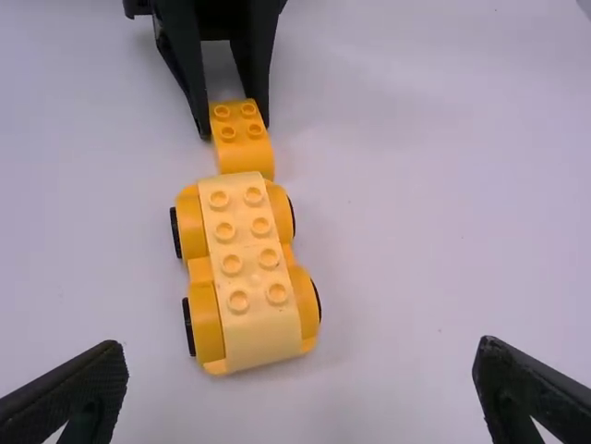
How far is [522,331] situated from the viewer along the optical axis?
0.21 m

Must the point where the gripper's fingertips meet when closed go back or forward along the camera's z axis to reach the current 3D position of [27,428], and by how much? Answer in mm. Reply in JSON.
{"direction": "back", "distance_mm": 32}

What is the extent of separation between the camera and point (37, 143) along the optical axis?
20.6 centimetres

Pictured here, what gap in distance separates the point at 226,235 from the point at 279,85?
0.15 metres

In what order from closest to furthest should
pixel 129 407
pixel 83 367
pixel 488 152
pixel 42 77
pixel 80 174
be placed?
pixel 83 367
pixel 129 407
pixel 80 174
pixel 42 77
pixel 488 152

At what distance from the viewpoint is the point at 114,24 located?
26.2 centimetres

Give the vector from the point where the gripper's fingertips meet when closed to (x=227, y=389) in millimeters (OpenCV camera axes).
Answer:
(-33, 41, 73)

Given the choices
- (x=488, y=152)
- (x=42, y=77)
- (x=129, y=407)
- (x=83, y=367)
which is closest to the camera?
(x=83, y=367)

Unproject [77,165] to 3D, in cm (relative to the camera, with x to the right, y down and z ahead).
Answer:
(-12.5, -3.5, 20.5)

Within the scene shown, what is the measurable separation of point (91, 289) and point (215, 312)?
2.88 inches

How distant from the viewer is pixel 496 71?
327 millimetres

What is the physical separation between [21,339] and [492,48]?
424 mm

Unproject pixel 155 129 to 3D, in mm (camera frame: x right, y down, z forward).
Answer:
(-89, -60, 227)

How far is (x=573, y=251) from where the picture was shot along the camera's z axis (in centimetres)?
24.8

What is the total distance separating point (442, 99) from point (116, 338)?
286mm

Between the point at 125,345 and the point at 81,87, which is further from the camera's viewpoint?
the point at 81,87

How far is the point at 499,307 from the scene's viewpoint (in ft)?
0.71

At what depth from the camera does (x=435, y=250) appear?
22.5 cm

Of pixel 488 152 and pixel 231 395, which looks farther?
pixel 488 152

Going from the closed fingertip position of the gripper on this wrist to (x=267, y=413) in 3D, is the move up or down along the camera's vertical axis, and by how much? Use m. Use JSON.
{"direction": "down", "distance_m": 0.052}

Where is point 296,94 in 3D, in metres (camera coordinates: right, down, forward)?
(0.000, -0.096, 0.264)

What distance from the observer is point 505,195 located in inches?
10.18

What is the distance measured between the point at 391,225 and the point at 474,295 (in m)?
0.06

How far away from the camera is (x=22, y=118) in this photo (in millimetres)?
212

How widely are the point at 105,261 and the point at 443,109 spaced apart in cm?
26.4

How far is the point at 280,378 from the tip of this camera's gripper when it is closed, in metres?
0.09
